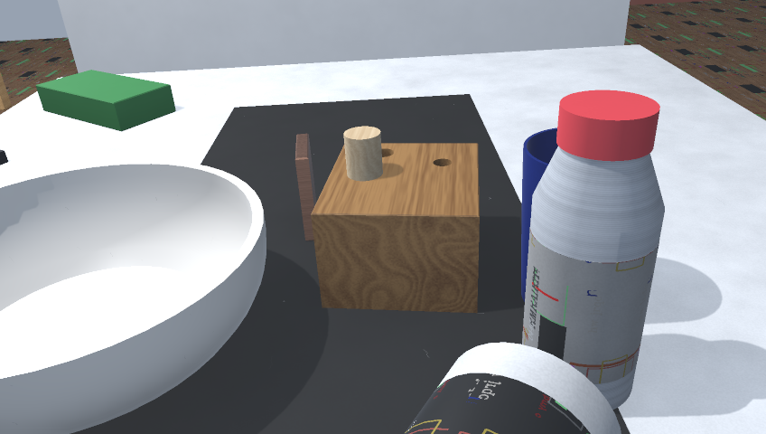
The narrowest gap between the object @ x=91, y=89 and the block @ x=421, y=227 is 0.279 meters.
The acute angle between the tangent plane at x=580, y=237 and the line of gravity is 0 deg.
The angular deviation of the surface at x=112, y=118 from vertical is 0 deg.
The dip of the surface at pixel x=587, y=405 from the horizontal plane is 41 deg.
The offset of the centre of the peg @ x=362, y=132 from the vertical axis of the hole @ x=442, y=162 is 0.040 meters.
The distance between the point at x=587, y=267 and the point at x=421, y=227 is 0.085 meters.
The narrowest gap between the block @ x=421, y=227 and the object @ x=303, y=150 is 0.016 meters.
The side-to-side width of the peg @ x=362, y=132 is 0.018 meters.
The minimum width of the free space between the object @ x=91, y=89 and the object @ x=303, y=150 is 0.246 meters.
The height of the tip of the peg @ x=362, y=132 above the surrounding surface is 0.021 meters.
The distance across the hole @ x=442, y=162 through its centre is 0.010 meters.
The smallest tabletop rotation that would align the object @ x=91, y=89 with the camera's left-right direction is 35 deg.
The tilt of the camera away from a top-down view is 62 deg.
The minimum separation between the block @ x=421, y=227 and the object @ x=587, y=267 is 0.032 meters.
